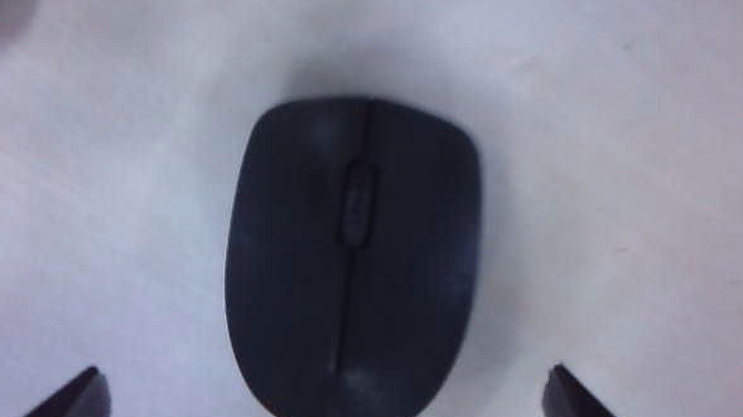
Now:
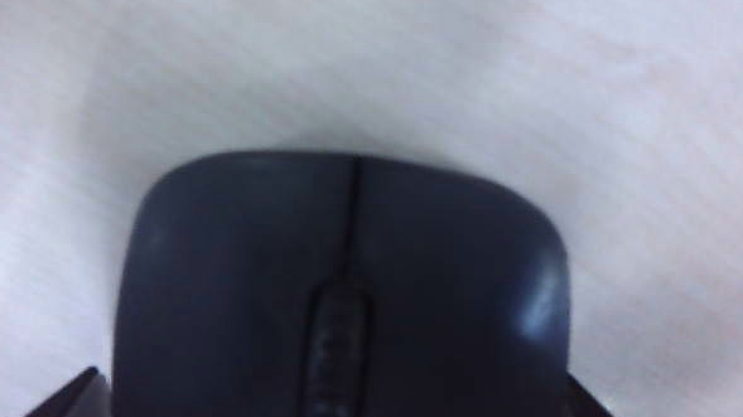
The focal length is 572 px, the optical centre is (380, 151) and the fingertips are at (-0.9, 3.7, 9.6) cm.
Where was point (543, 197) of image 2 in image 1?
[471, 132]
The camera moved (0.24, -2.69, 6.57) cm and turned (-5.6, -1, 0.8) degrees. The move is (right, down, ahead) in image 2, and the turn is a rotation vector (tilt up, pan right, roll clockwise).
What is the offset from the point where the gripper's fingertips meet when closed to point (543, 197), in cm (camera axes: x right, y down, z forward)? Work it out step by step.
In image 1: (471, 132)
Lens distortion: small
Corrected for the turn = (471, 132) rotated by (5.6, 1, -0.8) degrees = (481, 74)
Parallax in y = 74 - 197 = -123 px
Pixels from centre = 74 - 151 = -77 px
Depth = (focal length * move down - pixels from centre * move ahead) / parallax = (572 * (-2.69) - (-77) * 6.57) / (-123) = (-1538.68 - (-505.89)) / (-123) = -1032.79 / (-123) = 8.4 cm
Right of the camera = (x - centre x) * depth / focal length = (543 - 380) * 8.4 / 572 = 2.4 cm
Down from the camera = (y - centre y) * depth / focal length = (197 - 151) * 8.4 / 572 = 0.7 cm
Offset = (right, down, depth) - fingertips = (2.4, 0.7, 8.4) - (-0.9, 3.7, 9.6) = (3.3, -3.0, -1.2) cm
Between the fingers? no
